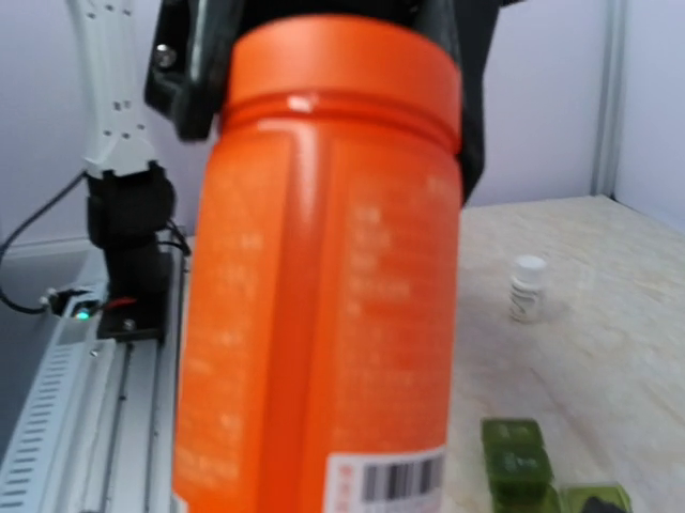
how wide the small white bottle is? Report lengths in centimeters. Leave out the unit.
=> 3.2
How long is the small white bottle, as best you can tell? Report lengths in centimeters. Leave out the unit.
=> 6.6
